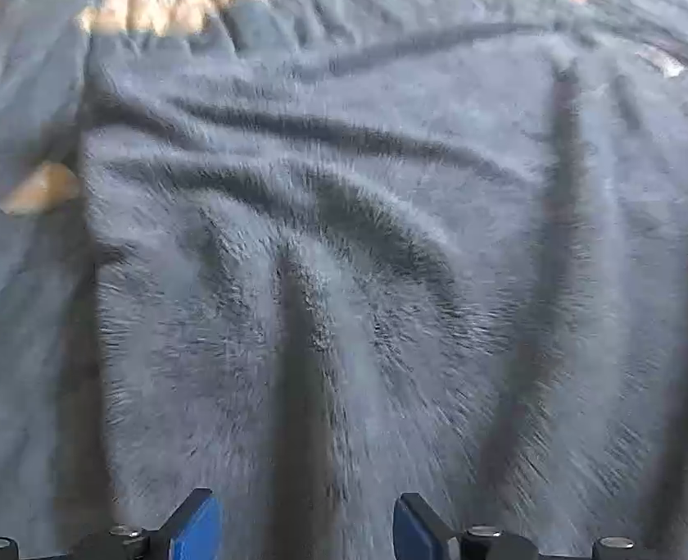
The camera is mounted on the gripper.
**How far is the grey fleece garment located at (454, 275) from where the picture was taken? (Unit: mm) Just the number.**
304

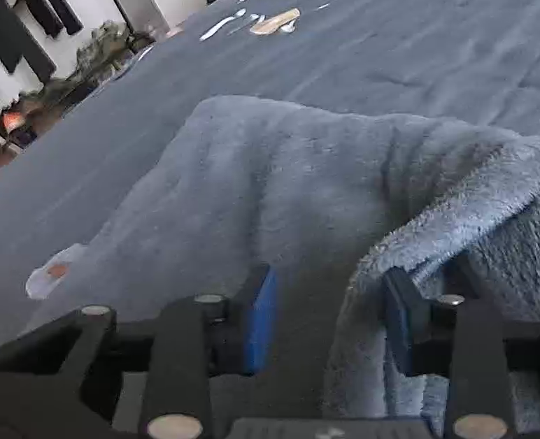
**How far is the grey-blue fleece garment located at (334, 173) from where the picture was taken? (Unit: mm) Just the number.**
253

